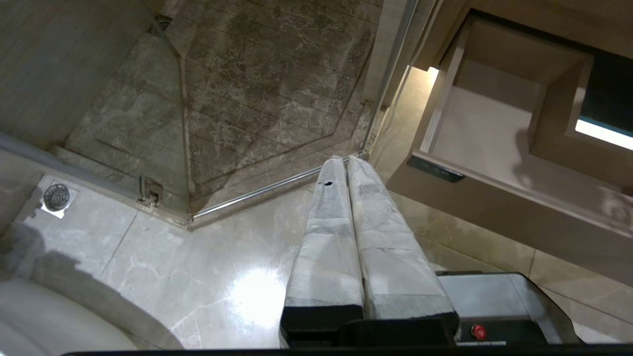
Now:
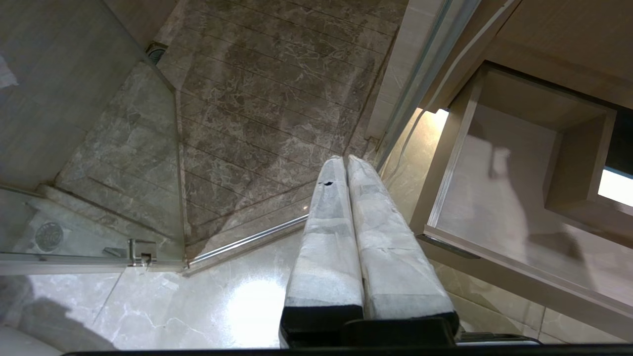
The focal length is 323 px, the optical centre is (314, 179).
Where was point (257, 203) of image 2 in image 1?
[258, 163]
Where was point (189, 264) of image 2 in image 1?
[193, 217]
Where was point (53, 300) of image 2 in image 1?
[63, 253]
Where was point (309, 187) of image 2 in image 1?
[308, 149]
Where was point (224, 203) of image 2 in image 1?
[226, 162]
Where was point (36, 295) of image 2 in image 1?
[47, 249]
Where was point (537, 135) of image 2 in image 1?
[525, 84]
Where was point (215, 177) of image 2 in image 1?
[218, 138]
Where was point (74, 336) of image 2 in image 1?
[83, 286]
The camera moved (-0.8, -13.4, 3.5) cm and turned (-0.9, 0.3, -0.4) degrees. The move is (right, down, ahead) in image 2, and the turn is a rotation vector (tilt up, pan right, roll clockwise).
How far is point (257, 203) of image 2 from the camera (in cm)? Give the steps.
Same point in image 1: (258, 163)
Lens distortion: small
Without the rotation = (258, 163) rotated by (0.9, -0.3, 0.4) degrees = (256, 157)
Disparity in y = 157 - 203 = -46 px
Pixels from centre = 157 - 179 = -22 px
Depth = (focal length × move down - pixels from centre × move ahead) / disparity = (323 × (-13.4) - (-22) × 3.5) / (-46) = (-4328.2 - (-77)) / (-46) = -4251.2 / (-46) = 92.4 cm
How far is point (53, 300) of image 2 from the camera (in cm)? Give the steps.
Same point in image 1: (63, 253)
Lens distortion: small
Without the rotation = (63, 253) rotated by (0.9, -0.3, 0.4) degrees = (61, 246)
Disparity in y = 246 - 300 = -54 px
Pixels from centre = 246 - 179 = 67 px
Depth = (focal length × move down - pixels from centre × move ahead) / disparity = (323 × (-13.4) - 67 × 3.5) / (-54) = (-4328.2 - 234.5) / (-54) = -4562.7 / (-54) = 84.5 cm
